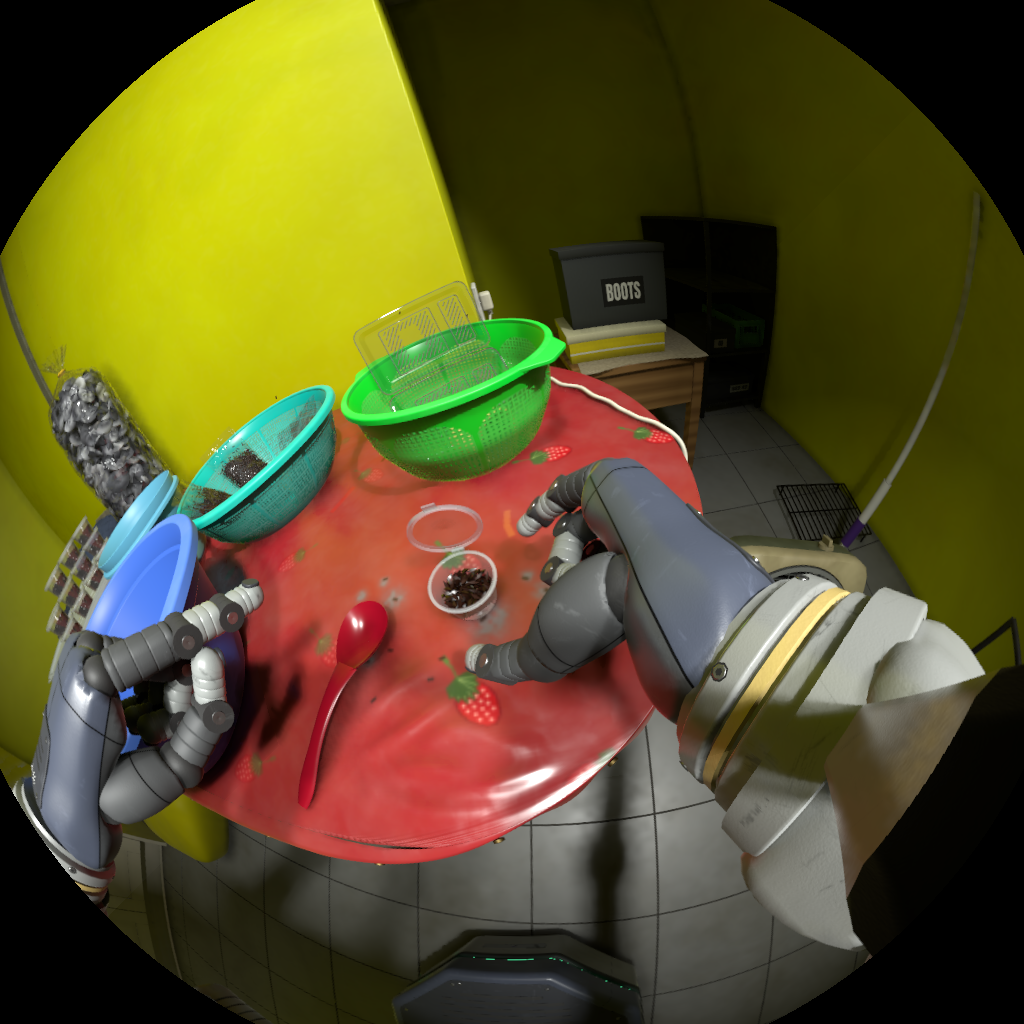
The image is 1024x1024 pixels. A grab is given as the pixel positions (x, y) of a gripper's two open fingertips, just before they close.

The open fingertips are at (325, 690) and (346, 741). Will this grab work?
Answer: Yes

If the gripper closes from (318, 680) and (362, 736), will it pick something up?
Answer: Yes

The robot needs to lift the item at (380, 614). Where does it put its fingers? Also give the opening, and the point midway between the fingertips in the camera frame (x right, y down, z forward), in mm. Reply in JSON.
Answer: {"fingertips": [[325, 677], [371, 701]], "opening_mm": 51, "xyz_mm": [-124, 133, 215]}

